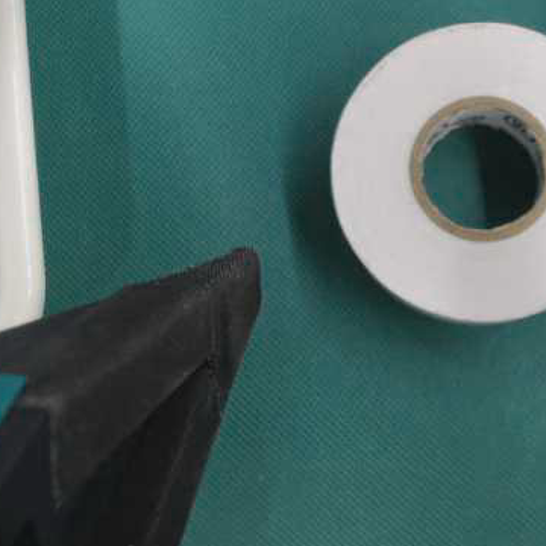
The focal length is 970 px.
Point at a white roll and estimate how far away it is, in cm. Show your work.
Pixel: (507, 78)
Endpoints: (473, 25), (494, 322)
Size in pixels = sqrt((494 - 473)^2 + (322 - 25)^2) = 298 px
Actual size ≈ 7.4 cm
Distance = focal length * actual size / size in pixels = 970 * 7.4 / 298 = 24.1 cm
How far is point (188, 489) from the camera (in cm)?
13.7
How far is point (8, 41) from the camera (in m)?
0.215
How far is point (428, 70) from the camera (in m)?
0.241
